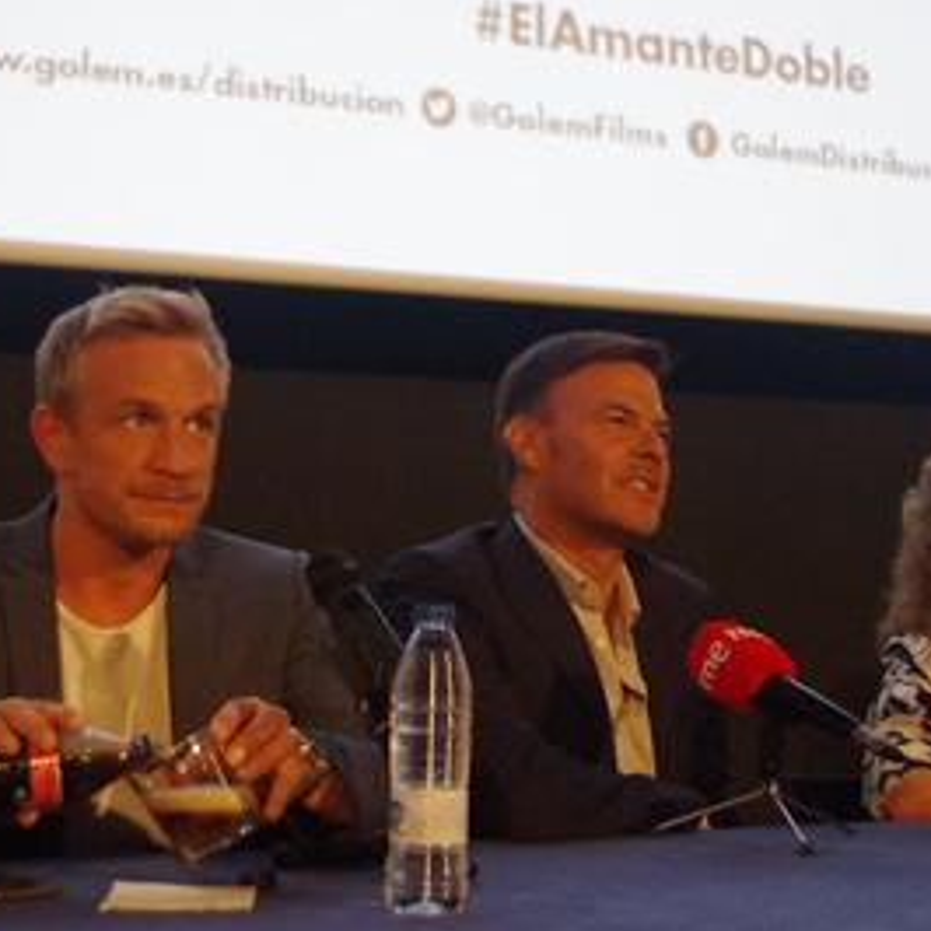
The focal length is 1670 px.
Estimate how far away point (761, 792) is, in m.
1.812
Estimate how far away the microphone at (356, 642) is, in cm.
148.8
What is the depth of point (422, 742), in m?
1.407
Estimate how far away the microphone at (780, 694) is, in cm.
170.9
